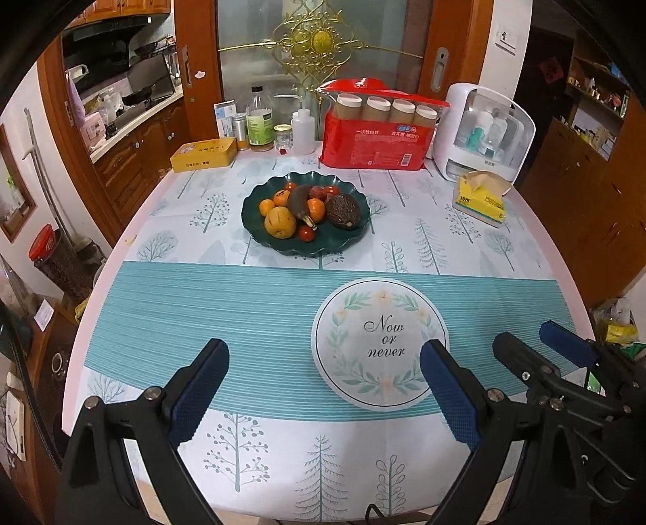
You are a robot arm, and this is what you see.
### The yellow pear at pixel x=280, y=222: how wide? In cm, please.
Around 5.3 centimeters, I'd say.

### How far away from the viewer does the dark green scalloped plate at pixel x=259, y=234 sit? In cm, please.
40.6 centimeters from the camera.

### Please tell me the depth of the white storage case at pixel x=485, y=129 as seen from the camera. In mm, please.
That's 502 millimeters.

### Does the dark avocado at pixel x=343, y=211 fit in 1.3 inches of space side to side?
No

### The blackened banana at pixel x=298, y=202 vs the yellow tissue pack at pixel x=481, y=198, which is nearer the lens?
The blackened banana is closer.

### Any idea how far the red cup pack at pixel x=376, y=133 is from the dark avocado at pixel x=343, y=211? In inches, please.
9.9 inches or so.

